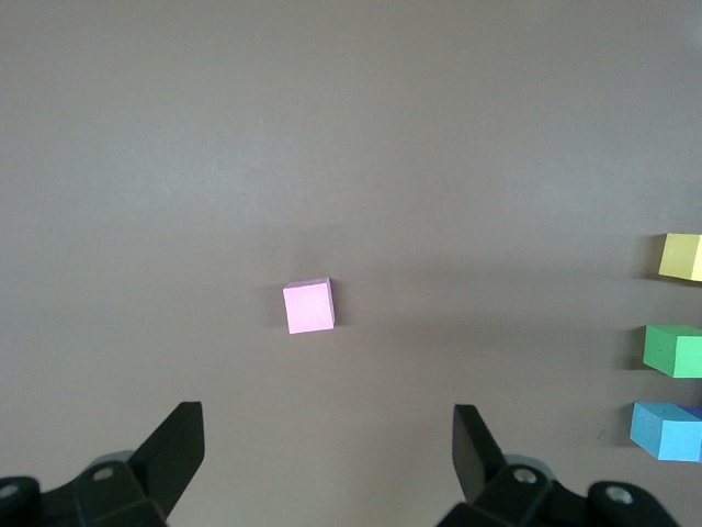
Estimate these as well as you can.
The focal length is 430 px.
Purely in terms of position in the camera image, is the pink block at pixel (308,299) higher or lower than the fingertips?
In the camera image, the pink block at pixel (308,299) appears higher than the fingertips.
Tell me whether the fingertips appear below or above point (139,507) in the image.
The fingertips appear above point (139,507) in the image.
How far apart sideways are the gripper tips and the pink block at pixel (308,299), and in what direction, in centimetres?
Approximately 5.1 centimetres to the left.
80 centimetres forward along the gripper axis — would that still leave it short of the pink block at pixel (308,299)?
No
